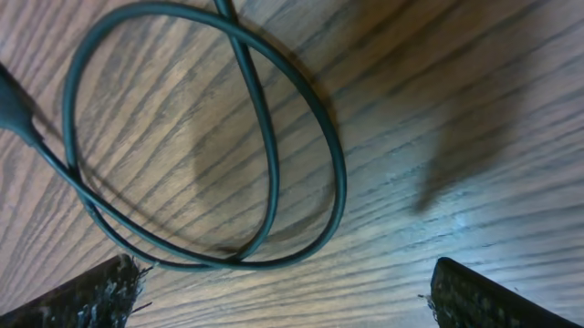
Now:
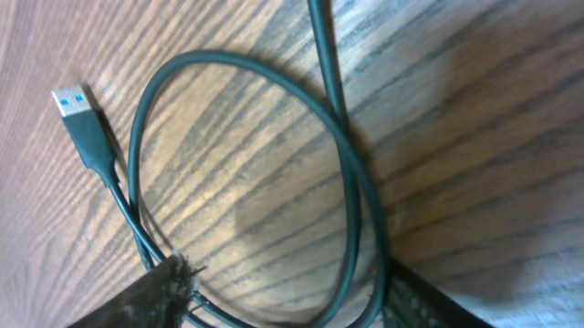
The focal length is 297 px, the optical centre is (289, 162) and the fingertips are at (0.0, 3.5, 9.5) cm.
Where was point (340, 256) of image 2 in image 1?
[264, 172]
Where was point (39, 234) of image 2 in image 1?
out of view
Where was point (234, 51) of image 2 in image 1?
out of view
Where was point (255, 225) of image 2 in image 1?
[183, 160]
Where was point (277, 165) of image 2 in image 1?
[193, 100]
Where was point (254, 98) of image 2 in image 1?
[159, 36]
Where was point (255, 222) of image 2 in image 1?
[182, 157]
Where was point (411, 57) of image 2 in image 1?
out of view
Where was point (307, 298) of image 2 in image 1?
[238, 217]
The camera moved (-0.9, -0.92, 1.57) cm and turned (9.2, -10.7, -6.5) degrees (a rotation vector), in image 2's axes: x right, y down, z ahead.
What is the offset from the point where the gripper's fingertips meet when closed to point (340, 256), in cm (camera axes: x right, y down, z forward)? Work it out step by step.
Match in image 1: (264, 172)
Lens distortion: small
Corrected for the turn = (264, 172) rotated by (-9.2, 10.7, 6.5) degrees = (316, 221)
Parallax in y = 221 - 256 = -35 px
Pixels from centre = 221 - 162 = 59 px
Depth = (focal length · move down - pixels from centre · move ahead) / parallax = (297 · (-0.92) - 59 · 1.57) / (-35) = (-273.24 - 92.63) / (-35) = -365.87 / (-35) = 10.5 cm
Right of the camera = (x - centre x) · depth / focal length = (340 - 289) · 10.5 / 297 = 1.8 cm
Down from the camera = (y - centre y) · depth / focal length = (256 - 162) · 10.5 / 297 = 3.3 cm
From the fingertips = (right, down, depth) - fingertips = (1.8, 3.3, 10.5) - (0.0, 3.5, 9.5) = (1.8, -0.2, 1.0) cm
Between the fingers? maybe
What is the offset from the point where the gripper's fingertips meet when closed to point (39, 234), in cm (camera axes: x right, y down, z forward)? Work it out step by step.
Match in image 1: out of view, so can't triangulate
Depth ≈ 22.8 cm
Right of the camera ≈ -19.4 cm
Down from the camera ≈ 5.6 cm
From the fingertips = (right, down, depth) - fingertips = (-19.4, 5.6, 22.8) - (0.0, 3.5, 9.5) = (-19.4, 2.1, 13.3) cm
Between the fingers? no
